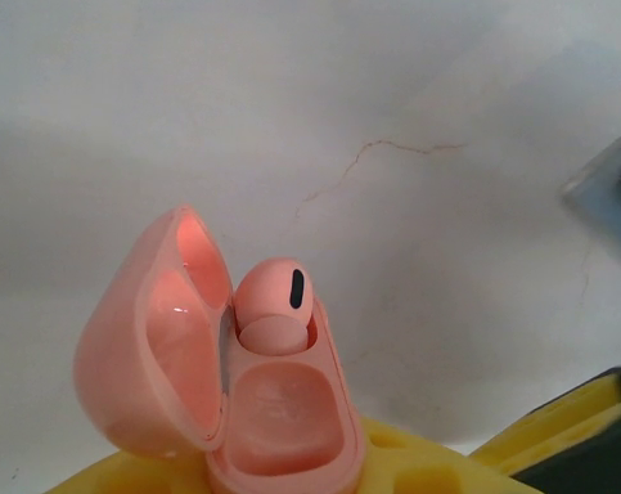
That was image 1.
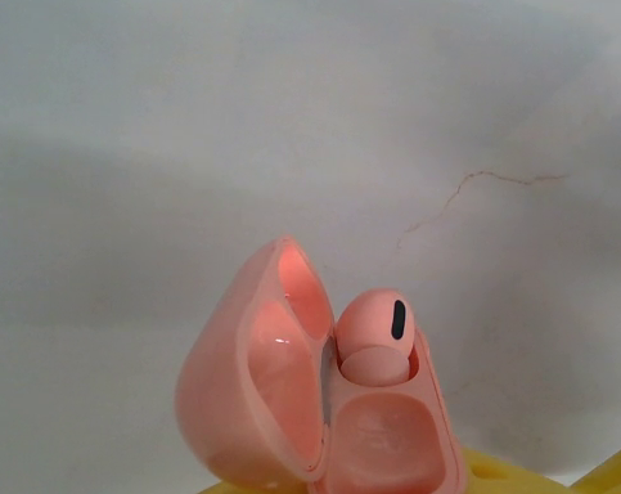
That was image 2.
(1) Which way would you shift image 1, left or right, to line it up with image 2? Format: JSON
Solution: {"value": "right"}
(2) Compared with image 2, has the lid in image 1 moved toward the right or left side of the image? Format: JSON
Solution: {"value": "left"}
